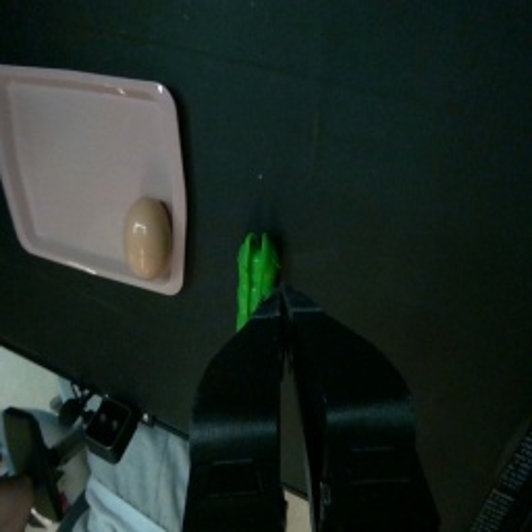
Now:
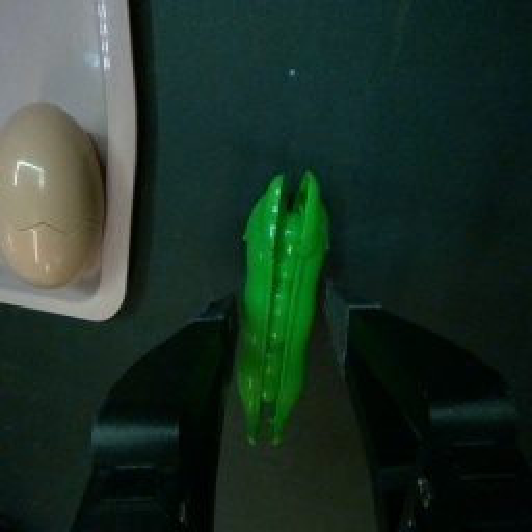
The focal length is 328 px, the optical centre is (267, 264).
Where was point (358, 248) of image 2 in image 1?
[297, 267]
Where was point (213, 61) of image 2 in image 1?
[222, 168]
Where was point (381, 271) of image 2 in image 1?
[309, 280]
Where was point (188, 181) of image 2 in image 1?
[212, 226]
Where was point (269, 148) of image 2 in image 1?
[250, 213]
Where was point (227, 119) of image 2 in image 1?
[230, 197]
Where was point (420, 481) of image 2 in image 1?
on the gripper
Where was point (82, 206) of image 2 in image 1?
[161, 244]
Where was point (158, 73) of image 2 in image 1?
[197, 173]
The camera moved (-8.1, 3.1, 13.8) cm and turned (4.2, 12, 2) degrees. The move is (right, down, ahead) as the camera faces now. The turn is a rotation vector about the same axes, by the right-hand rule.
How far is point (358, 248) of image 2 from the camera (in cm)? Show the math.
Same point in image 1: (297, 267)
Lens distortion: small
Without the rotation = (297, 267) rotated by (-4.2, -12, -2) degrees = (229, 291)
Shift in x = 229 − 358 = -129 px
Pixels from centre = 229 − 267 = -38 px
Depth = (focal length × move right − pixels from centre × move ahead) / shift = (328 × (-8.1) − (-38) × 13.8) / (-129) = (-2656.8 − (-524.4)) / (-129) = -2132.4 / (-129) = 16.5 cm
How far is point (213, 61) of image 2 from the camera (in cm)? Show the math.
Same point in image 1: (222, 168)
Lens distortion: small, but non-square pixels can throw off triangulation
Estimated depth ≈ 15.5 cm
